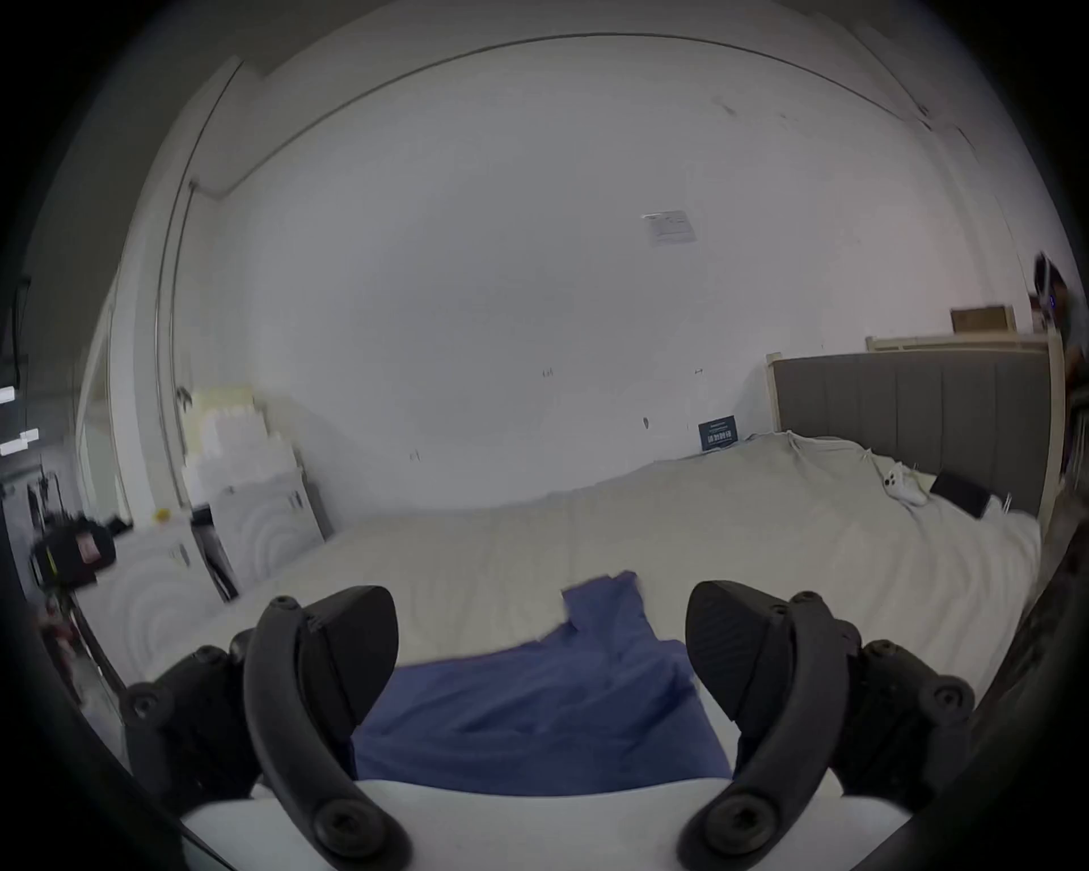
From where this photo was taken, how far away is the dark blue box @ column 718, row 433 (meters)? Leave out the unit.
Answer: 1.257
